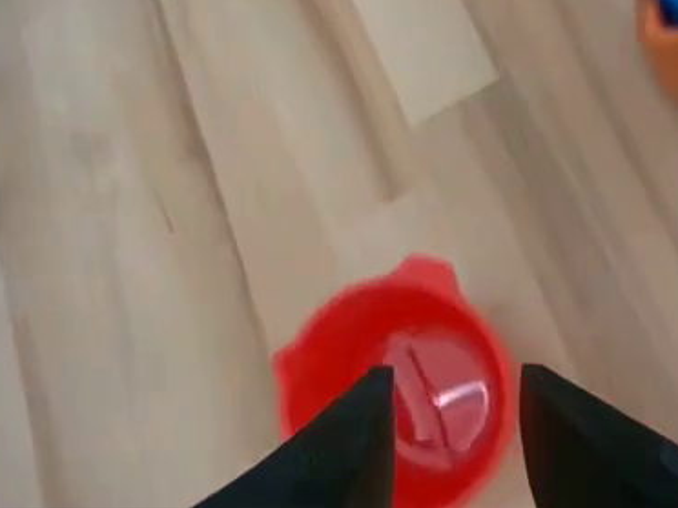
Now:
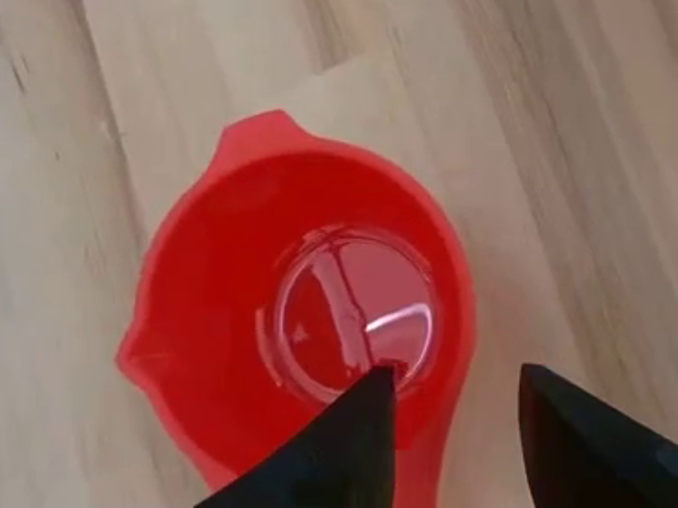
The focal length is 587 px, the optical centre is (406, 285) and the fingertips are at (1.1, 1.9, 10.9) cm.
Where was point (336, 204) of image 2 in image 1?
[409, 310]
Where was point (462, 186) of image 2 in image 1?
[491, 284]
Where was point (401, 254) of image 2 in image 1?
[458, 345]
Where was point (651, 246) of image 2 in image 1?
[635, 320]
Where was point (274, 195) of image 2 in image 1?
[368, 305]
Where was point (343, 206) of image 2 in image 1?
[414, 311]
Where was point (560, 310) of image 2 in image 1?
[572, 373]
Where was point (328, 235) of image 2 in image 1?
[406, 333]
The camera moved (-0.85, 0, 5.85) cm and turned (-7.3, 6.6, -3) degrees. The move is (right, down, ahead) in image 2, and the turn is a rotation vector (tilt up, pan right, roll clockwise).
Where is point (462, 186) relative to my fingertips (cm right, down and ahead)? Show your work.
Same point in image 1: (491, 284)
Lens distortion: small
Corrected for the turn = (491, 284) rotated by (7.3, -6.6, 3) degrees = (425, 212)
Shift in x = 425 - 462 = -37 px
Pixels from centre = 425 - 406 = 19 px
Depth = (focal length · move right - pixels from centre · move ahead) / shift = (587 · (-0.85) - 19 · 5.85) / (-37) = (-498.95 - 111.15) / (-37) = -610.1 / (-37) = 16.5 cm
Right of the camera = (x - centre x) · depth / focal length = (462 - 406) · 16.5 / 587 = 1.6 cm
Down from the camera = (y - centre y) · depth / focal length = (186 - 285) · 16.5 / 587 = -2.8 cm
From the fingertips = (right, down, depth) - fingertips = (1.6, -2.8, 16.5) - (1.1, 1.9, 10.9) = (0.5, -4.7, 5.6) cm
Between the fingers? no
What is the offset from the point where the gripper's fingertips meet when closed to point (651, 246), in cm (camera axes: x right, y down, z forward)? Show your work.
Same point in image 1: (635, 320)
Lens distortion: small
Corrected for the turn = (635, 320) rotated by (7.3, -6.6, 3) degrees = (560, 255)
Shift in x = 560 - 651 = -91 px
Pixels from centre = 560 - 406 = 154 px
Depth = (focal length · move right - pixels from centre · move ahead) / shift = (587 · (-0.85) - 154 · 5.85) / (-91) = (-498.95 - 900.9) / (-91) = -1399.85 / (-91) = 15.4 cm
Right of the camera = (x - centre x) · depth / focal length = (651 - 406) · 15.4 / 587 = 6.4 cm
Down from the camera = (y - centre y) · depth / focal length = (246 - 285) · 15.4 / 587 = -1.0 cm
From the fingertips = (right, down, depth) - fingertips = (6.4, -1.0, 15.4) - (1.1, 1.9, 10.9) = (5.3, -2.9, 4.5) cm
Between the fingers? no
